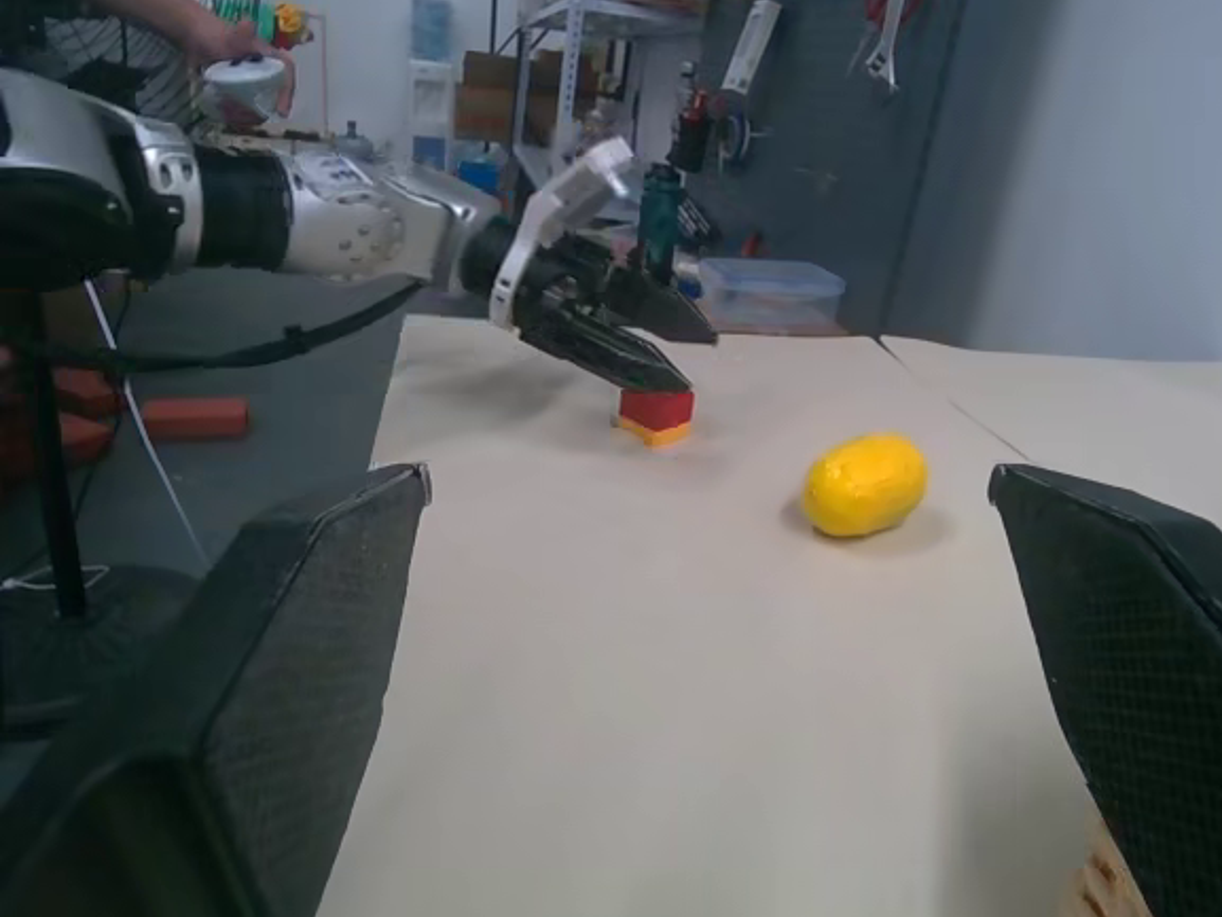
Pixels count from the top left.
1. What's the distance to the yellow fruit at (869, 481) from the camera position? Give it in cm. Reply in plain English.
The range from the camera to the yellow fruit at (869, 481) is 38 centimetres.
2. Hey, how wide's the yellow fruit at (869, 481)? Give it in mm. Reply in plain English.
From the image, the width of the yellow fruit at (869, 481) is estimated at 43 millimetres.
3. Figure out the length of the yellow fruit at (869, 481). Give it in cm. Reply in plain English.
The longest side of the yellow fruit at (869, 481) is approximately 6 centimetres.
